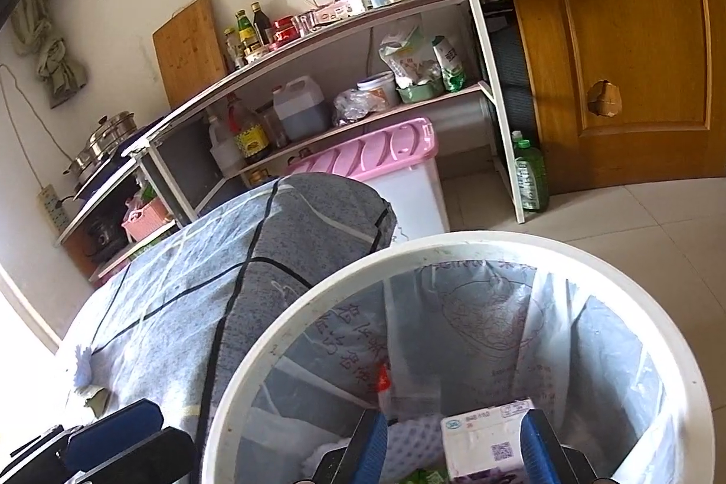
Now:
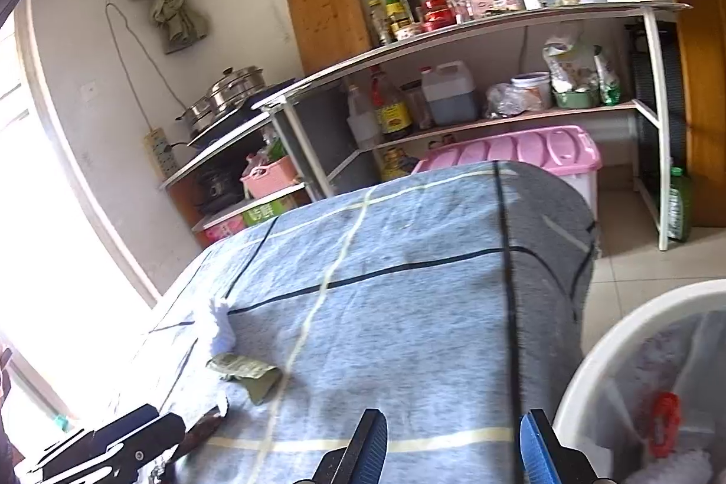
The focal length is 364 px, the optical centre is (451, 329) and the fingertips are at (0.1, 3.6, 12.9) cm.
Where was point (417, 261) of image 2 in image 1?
[192, 286]
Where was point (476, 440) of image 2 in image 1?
[181, 416]
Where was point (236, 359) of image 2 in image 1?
[88, 387]
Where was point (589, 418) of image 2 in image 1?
[261, 395]
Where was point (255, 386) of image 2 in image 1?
[96, 404]
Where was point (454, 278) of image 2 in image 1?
[205, 295]
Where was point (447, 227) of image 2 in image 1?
[218, 251]
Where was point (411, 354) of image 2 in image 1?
[165, 361]
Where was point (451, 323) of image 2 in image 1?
[192, 332]
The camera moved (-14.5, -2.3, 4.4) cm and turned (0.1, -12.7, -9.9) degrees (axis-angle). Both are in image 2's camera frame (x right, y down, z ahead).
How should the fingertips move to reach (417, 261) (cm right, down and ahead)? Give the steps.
Match in image 1: (192, 286)
Lens distortion: too large to triangulate
Depth ≈ 29.2 cm
Right of the camera ≈ -2.8 cm
Down from the camera ≈ -5.6 cm
Offset = (right, down, depth) - fingertips = (-2.8, -5.6, 29.2) - (0.1, 3.6, 12.9) = (-2.9, -9.2, 16.3) cm
Would closing now pinch that exact spot? no
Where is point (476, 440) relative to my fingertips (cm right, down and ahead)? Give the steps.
Match in image 1: (181, 416)
Lens distortion: too large to triangulate
Depth ≈ 16.7 cm
Right of the camera ≈ 1.2 cm
Down from the camera ≈ 5.3 cm
Offset = (right, down, depth) - fingertips = (1.2, 5.3, 16.7) - (0.1, 3.6, 12.9) = (1.1, 1.7, 3.8) cm
Would closing now pinch that exact spot? no
